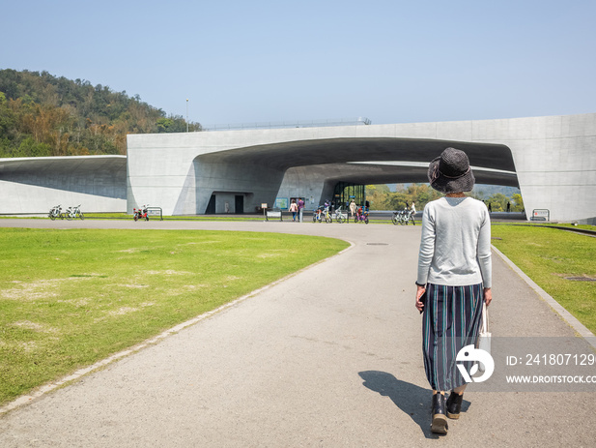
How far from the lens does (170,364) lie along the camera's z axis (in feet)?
15.6

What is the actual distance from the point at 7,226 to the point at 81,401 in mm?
26134

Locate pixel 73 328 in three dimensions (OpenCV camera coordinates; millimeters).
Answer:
(-2698, 1256, 6037)

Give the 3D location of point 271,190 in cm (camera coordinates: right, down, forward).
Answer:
(-341, -441, 6606)

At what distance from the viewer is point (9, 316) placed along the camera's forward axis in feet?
21.5

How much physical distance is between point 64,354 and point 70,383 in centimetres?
91

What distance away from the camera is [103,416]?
3.62m

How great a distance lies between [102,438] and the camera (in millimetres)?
3307

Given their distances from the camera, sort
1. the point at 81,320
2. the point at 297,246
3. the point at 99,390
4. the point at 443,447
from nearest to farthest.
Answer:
1. the point at 443,447
2. the point at 99,390
3. the point at 81,320
4. the point at 297,246

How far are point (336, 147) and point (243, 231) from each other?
2739 centimetres

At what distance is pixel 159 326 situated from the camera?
20.3ft

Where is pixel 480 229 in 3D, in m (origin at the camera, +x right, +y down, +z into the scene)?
(1.34, 0.04, 3.78)

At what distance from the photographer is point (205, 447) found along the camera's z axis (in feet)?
10.5

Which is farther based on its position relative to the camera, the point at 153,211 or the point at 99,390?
the point at 153,211

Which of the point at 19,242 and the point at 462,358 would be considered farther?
the point at 19,242

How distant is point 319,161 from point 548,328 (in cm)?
5624

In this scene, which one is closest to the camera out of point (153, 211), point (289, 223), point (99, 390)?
point (99, 390)

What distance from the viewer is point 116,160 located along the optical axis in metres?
54.1

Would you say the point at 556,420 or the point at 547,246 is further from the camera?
the point at 547,246

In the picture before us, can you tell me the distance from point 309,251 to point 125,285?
7578 mm

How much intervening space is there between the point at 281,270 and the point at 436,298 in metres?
7.65

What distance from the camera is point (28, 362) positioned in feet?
15.6

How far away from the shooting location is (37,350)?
5139 mm
